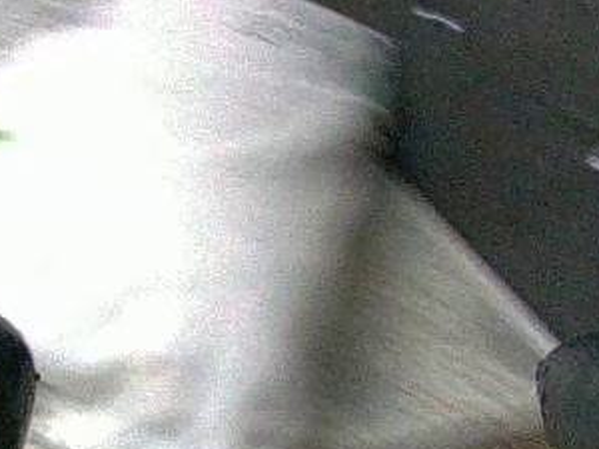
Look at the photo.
1. Need depth of the point seen at (166, 216) from the camera.
Approx. 49.7 cm.
2. How far is the spot at (100, 314) located from the point seen at (166, 216)?
Approx. 7.5 cm.
3. Could you figure out which of the spot at (100, 314) and the spot at (350, 104) is farther away?
The spot at (350, 104).
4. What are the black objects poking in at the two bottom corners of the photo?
The gripper's fingertips
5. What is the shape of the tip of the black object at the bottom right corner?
Rounded
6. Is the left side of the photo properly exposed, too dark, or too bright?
The left side is too bright and washed out to white.
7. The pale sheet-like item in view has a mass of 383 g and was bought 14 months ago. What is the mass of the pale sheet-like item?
The pale sheet-like item has a mass of 383 g.
